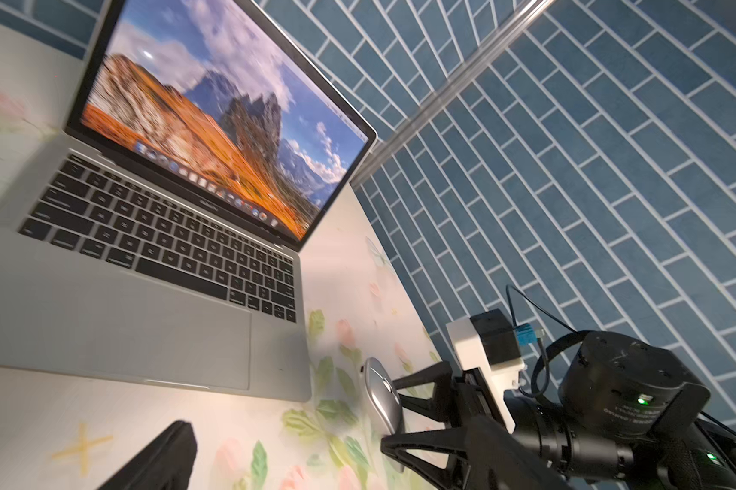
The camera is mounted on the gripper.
the laptop sideways correction = Left: 18.6 centimetres
approach-axis distance from the fingertips to the laptop = 17.0 centimetres
